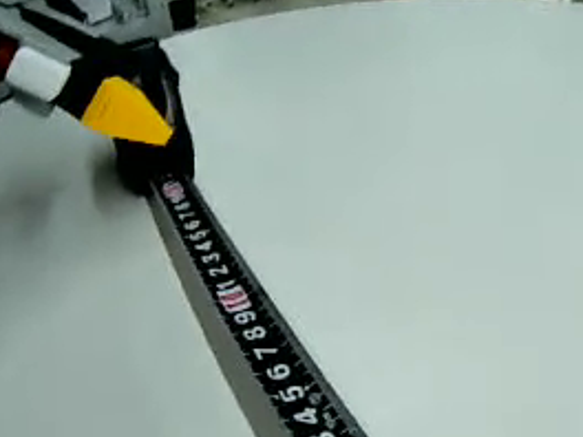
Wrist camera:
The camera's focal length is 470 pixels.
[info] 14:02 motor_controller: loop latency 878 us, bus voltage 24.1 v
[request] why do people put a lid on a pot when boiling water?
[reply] it traps the heat so the water boils faster.
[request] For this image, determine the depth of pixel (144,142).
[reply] 10.2 inches.
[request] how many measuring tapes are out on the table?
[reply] there's just one measuring tape.
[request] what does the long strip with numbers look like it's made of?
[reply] it looks like thin coated metal.
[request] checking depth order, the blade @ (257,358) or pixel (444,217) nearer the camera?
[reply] The blade @ (257,358).
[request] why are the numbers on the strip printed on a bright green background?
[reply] they're not on green, the background behind the numbers is black.
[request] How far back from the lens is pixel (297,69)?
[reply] 15.8 inches.
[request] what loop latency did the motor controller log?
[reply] 878 us
